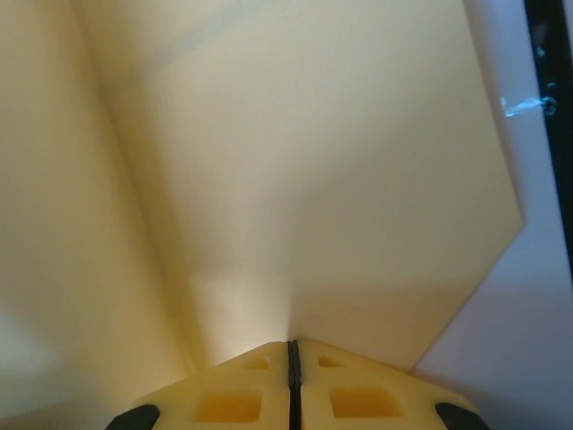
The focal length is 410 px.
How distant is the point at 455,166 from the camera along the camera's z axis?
60mm

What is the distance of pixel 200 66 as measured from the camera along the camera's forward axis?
0.083 meters

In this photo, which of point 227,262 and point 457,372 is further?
point 227,262

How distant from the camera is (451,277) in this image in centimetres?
6.5

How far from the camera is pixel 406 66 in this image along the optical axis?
60 millimetres

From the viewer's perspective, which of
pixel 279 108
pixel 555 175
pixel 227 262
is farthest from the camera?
pixel 227 262

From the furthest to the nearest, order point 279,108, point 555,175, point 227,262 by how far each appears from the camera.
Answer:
point 227,262 → point 279,108 → point 555,175

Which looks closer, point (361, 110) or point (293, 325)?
point (361, 110)

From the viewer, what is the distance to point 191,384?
2.79 inches

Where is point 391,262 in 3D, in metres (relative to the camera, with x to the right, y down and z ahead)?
(0.018, 0.008, 0.071)

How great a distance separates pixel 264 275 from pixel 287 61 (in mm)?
45

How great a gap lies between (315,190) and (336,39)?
1.03 inches

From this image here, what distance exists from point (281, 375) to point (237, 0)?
0.068 meters

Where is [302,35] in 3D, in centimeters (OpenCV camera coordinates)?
(0.3, -3.0, 6.8)

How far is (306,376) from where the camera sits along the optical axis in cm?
7.2

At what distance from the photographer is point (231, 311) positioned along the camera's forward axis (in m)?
0.101

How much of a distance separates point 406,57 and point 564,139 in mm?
24

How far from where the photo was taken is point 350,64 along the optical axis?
6.5 centimetres

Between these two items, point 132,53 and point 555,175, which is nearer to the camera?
point 555,175

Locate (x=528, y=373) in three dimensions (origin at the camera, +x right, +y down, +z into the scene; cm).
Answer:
(3.7, 2.4, 6.2)

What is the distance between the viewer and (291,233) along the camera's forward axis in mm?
83

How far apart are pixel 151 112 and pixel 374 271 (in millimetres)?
63
